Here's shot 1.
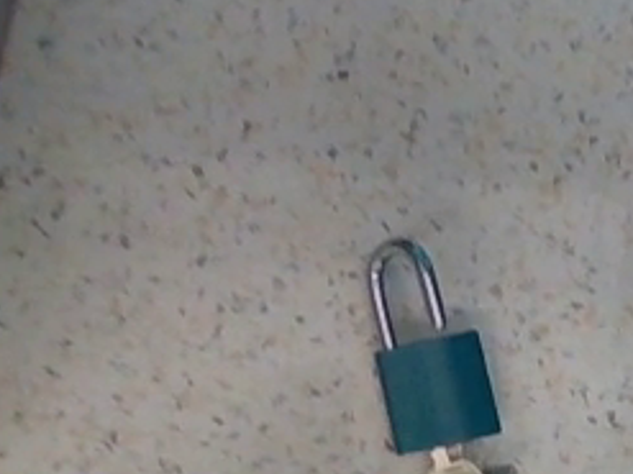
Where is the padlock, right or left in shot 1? Right.
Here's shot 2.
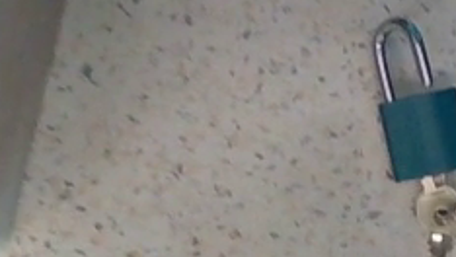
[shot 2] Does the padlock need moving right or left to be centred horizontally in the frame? Left.
